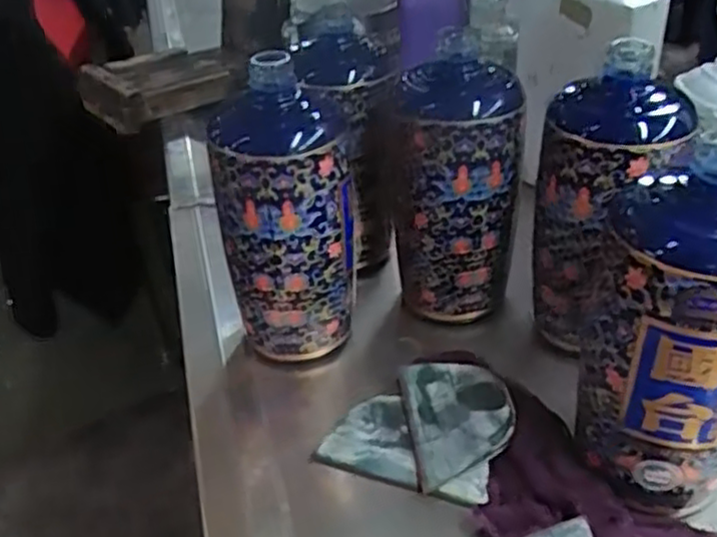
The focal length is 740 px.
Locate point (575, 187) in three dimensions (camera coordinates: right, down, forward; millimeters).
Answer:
(122, -45, 415)

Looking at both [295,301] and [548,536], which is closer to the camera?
[548,536]

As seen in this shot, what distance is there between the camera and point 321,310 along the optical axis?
1.516 feet

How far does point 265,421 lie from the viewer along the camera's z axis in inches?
18.24

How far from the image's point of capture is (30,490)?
1.125 m

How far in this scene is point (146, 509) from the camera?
110.4 centimetres

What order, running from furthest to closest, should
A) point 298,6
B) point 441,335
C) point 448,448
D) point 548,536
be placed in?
point 298,6 → point 441,335 → point 448,448 → point 548,536

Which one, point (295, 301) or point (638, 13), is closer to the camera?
point (295, 301)

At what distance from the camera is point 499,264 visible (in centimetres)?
48.8

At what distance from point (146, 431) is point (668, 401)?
1.015 m

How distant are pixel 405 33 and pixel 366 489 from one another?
526 millimetres

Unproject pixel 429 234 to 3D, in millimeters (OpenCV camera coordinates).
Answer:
(45, -21, 471)

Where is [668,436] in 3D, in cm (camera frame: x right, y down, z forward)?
(14.2, 7.7, 33.9)

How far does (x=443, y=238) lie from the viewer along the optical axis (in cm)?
46.9

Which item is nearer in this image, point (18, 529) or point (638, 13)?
point (638, 13)

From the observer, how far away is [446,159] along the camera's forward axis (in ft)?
1.446

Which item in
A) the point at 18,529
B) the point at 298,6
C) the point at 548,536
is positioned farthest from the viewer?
the point at 18,529

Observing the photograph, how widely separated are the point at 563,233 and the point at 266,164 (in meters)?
0.179

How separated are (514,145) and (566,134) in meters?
0.041

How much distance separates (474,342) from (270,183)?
0.193 m

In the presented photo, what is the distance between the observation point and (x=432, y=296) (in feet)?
1.610

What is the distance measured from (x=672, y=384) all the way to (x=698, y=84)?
39.4cm

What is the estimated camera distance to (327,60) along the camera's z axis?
1.638ft
